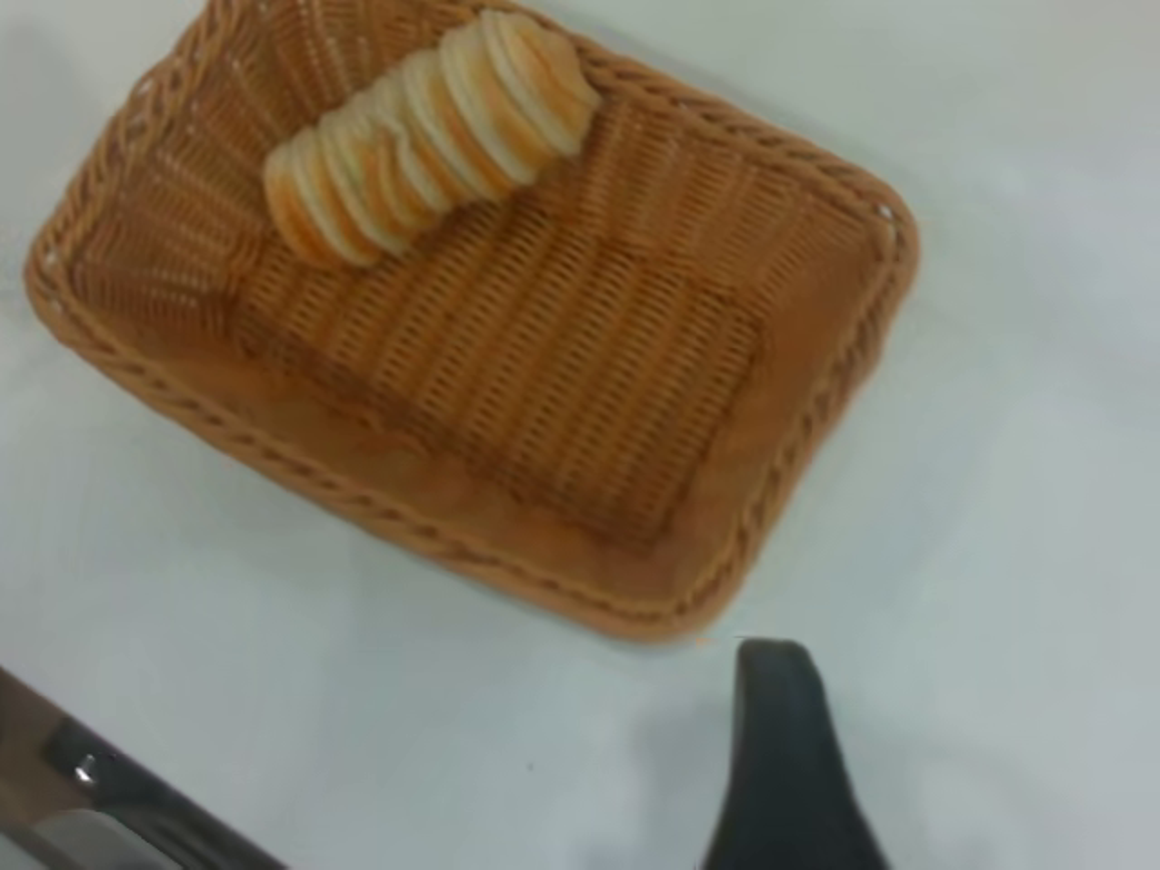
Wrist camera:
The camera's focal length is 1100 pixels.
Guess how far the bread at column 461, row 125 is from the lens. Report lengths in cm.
About 42.5 cm.
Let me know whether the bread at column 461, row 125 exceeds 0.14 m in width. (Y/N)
N.
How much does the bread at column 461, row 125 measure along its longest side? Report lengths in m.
About 0.144 m.
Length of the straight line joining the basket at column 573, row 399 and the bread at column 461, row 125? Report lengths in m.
About 0.124 m.
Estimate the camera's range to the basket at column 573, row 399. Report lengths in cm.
About 47.8 cm.
